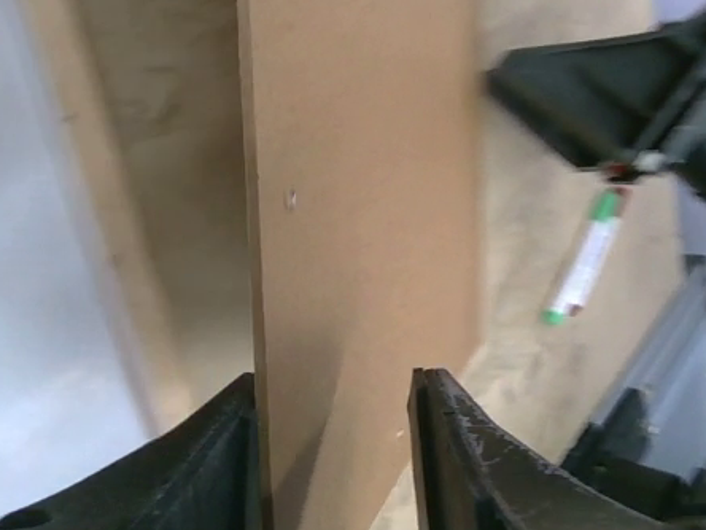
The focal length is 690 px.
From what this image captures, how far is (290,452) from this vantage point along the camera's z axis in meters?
0.149

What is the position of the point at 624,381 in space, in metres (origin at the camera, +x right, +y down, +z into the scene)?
(0.239, 0.102, 0.589)

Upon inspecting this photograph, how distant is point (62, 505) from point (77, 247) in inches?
6.94

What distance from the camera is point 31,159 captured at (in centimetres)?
22.7

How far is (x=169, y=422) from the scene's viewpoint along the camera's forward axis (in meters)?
0.270

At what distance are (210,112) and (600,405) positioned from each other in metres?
0.429

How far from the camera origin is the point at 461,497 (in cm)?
8.4

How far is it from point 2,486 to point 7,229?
0.281ft

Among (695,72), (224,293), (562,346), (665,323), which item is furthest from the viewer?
(665,323)

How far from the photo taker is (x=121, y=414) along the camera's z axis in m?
0.259

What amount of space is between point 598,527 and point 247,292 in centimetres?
24.2

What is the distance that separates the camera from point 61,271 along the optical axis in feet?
0.781

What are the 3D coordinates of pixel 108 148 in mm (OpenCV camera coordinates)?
(-83, -40, 237)

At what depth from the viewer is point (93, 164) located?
234mm

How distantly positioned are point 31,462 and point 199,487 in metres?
0.181

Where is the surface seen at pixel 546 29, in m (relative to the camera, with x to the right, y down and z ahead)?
(0.129, -0.156, 0.448)

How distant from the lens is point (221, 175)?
0.282m

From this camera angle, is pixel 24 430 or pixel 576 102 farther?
pixel 576 102

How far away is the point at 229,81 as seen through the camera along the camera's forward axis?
0.921 ft

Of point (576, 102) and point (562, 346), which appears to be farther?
point (562, 346)

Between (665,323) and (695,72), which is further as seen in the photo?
(665,323)

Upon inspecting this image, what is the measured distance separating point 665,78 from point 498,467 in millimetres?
289

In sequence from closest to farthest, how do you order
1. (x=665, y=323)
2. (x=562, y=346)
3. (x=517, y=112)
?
(x=517, y=112) < (x=562, y=346) < (x=665, y=323)
